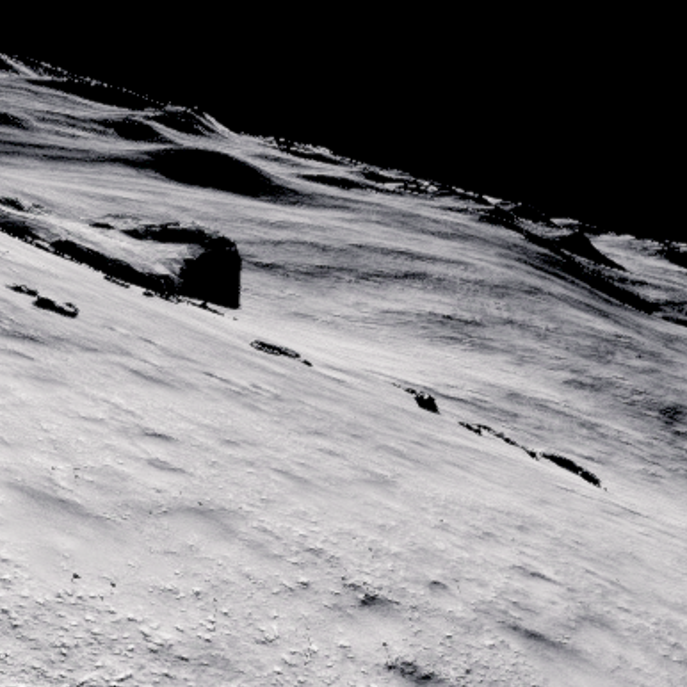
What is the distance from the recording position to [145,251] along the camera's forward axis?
4430 cm

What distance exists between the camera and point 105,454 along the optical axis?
23.4 ft

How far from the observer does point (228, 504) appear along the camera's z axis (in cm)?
715

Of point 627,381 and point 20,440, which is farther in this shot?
point 627,381

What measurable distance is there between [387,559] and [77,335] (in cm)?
833

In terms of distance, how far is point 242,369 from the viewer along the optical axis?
50.8 feet

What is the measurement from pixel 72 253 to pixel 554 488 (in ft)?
105

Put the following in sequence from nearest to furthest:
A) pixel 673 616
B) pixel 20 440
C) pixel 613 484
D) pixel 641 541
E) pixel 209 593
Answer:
pixel 209 593
pixel 20 440
pixel 673 616
pixel 641 541
pixel 613 484

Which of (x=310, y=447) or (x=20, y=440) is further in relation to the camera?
(x=310, y=447)

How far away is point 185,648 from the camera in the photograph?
171 inches

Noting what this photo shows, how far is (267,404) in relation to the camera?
12.7m

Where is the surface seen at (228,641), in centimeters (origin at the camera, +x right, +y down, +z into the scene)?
(-100, 260, 472)

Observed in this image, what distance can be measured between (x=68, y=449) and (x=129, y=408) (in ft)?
7.74

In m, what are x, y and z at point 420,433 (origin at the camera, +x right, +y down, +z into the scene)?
(2.18, 2.61, 16.03)

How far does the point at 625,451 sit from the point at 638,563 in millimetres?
21523

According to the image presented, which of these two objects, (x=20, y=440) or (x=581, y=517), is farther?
(x=581, y=517)

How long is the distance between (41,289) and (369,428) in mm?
9390

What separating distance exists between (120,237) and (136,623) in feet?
164

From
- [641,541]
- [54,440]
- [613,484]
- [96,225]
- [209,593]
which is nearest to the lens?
[209,593]

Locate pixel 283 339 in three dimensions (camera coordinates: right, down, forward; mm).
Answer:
(-3041, -104, 28866)

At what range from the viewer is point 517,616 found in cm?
738

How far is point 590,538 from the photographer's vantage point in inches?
463

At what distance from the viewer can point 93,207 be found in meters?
75.9
